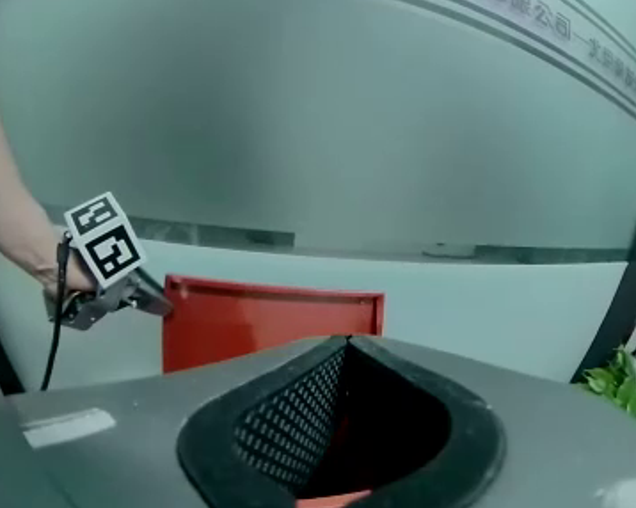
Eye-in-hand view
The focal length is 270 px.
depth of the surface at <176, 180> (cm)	39.9
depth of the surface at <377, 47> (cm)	33.2
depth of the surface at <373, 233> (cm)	47.0
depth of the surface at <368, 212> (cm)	45.2
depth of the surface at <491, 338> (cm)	61.1
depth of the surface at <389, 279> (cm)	50.8
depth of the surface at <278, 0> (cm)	29.2
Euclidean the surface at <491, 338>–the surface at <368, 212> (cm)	49.1
